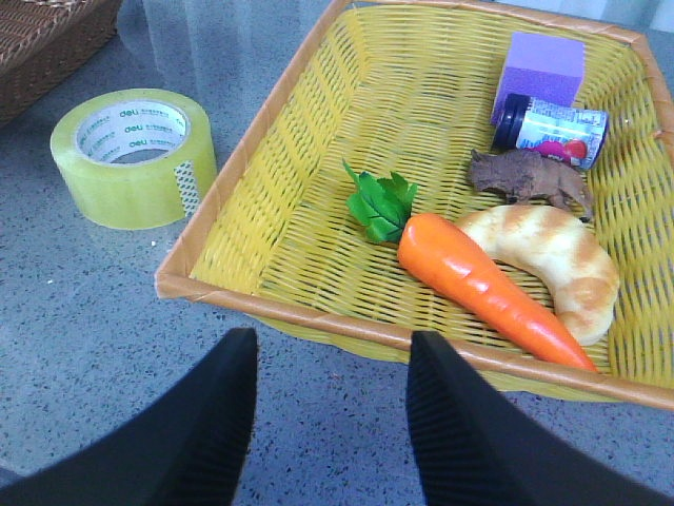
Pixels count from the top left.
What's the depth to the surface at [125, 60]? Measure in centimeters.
50.5 cm
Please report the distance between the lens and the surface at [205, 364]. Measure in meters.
0.093 m
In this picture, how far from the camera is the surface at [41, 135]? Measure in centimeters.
43.1 cm
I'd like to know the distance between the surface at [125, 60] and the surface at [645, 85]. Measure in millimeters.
463 mm
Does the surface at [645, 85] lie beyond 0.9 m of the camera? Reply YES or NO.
NO
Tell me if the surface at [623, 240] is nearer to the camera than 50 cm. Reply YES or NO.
YES
